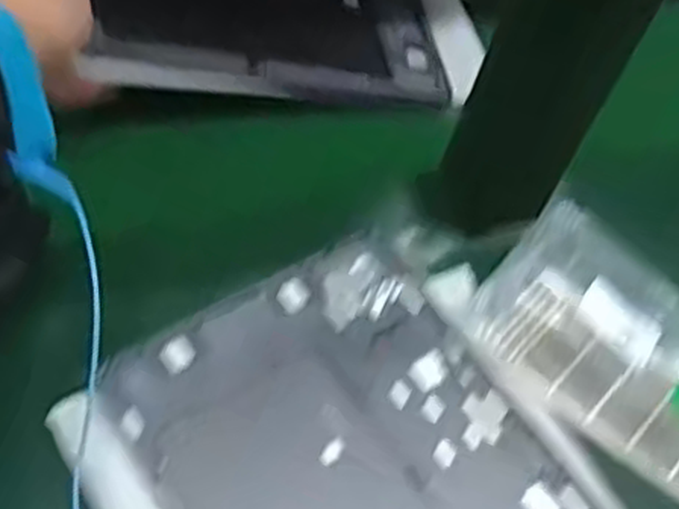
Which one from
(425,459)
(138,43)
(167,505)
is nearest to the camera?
(167,505)

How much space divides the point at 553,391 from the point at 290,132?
201 mm

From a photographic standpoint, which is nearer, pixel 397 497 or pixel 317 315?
pixel 397 497

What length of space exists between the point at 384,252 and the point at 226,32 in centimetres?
17.1

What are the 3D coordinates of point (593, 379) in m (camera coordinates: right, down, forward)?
(0.123, 0.063, 0.452)

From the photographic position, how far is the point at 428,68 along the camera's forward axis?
0.576 meters

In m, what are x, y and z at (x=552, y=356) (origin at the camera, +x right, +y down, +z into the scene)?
(0.104, 0.052, 0.455)

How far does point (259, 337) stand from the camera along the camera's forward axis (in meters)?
0.425

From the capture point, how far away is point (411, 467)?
1.325ft

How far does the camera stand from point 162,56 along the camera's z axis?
496 mm

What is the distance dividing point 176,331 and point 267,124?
149 mm

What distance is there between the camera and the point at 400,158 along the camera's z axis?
0.506 meters

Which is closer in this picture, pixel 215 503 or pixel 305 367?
pixel 215 503

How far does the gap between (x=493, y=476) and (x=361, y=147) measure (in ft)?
0.649

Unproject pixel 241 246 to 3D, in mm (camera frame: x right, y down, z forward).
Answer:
(-53, -4, 472)

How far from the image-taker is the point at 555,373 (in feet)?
1.484

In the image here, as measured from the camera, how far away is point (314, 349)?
0.426 metres

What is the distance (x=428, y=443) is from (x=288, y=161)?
18.0 centimetres

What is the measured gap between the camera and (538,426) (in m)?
0.424

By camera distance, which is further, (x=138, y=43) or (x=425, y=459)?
(x=138, y=43)

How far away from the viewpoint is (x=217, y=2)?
54.1cm

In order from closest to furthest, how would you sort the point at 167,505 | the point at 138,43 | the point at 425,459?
the point at 167,505 → the point at 425,459 → the point at 138,43

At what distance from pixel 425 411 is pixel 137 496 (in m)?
0.141
